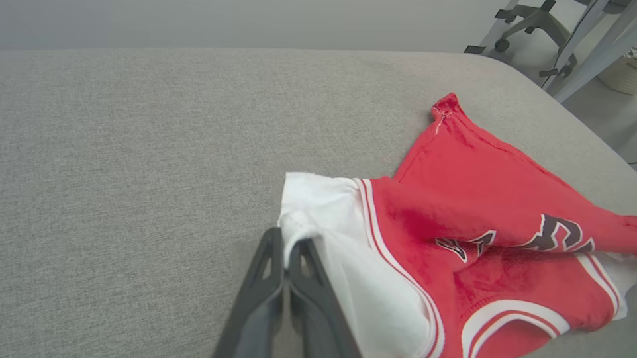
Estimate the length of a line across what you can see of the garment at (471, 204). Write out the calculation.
Real size ~ 23.5 cm
Opposite edges: (432, 124), (541, 346)
Size in pixels = sqrt((541 - 432)**2 + (346 - 124)**2) = 247 px
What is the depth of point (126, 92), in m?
0.298
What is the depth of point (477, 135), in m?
0.369
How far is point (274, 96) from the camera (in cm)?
34.3
